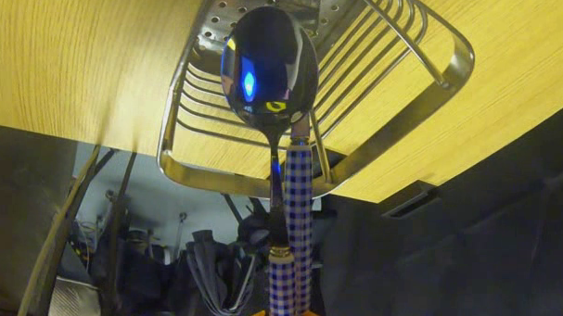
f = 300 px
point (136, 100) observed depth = 21.4cm
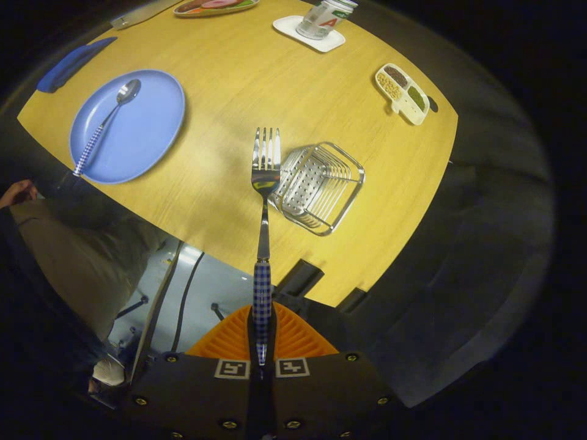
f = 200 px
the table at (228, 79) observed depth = 21.6cm
